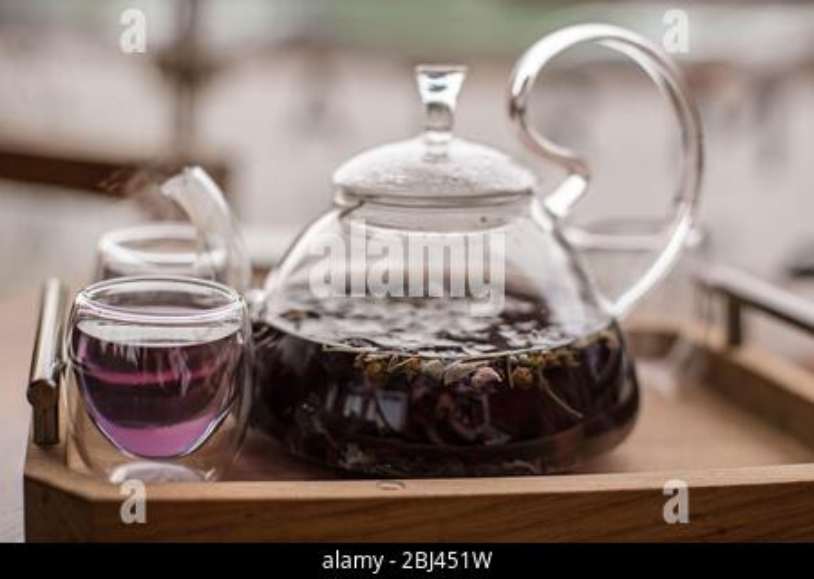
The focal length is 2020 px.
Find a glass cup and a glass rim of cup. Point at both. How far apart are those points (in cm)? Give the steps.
Glass cup: pixel (158, 379), depth ~ 64.9 cm
Glass rim of cup: pixel (163, 317), depth ~ 65.0 cm
Offset across the image ~ 2.0 cm
Depth offset = 65.0 - 64.9 = 0.1 cm
Straight-line distance = sqrt(offset across the image**2 + depth offset**2) = sqrt(2.0**2 + 0.1**2) = 2.0 cm
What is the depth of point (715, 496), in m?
0.667
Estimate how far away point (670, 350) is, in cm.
90.0
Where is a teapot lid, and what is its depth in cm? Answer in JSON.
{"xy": [433, 158], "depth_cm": 74.2}
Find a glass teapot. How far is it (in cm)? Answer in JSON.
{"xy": [456, 301], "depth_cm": 76.0}
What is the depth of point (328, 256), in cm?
77.1
